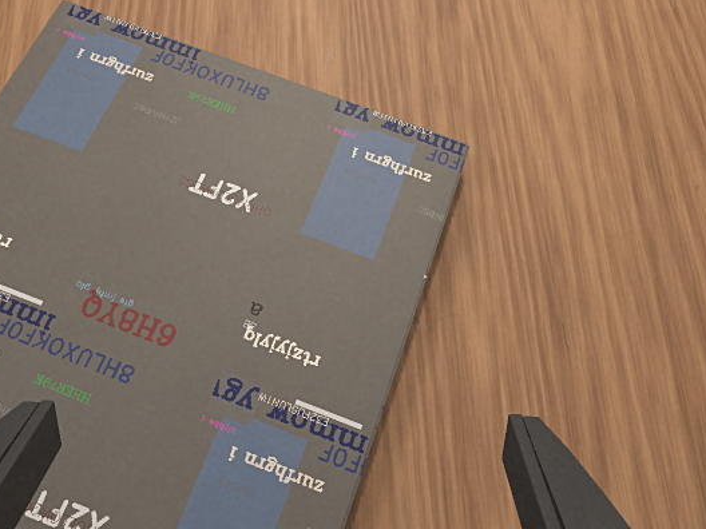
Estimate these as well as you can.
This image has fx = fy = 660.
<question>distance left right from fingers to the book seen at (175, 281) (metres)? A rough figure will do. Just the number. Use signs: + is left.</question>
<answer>+0.04</answer>
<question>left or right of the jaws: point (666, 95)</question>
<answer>right</answer>
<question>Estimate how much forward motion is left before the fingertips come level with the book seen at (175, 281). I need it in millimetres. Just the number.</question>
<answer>79</answer>
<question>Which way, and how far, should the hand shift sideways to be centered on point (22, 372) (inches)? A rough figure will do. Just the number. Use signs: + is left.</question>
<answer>+3</answer>
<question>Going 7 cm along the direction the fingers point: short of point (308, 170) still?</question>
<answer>yes</answer>
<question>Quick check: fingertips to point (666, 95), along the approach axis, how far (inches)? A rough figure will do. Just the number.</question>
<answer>6</answer>
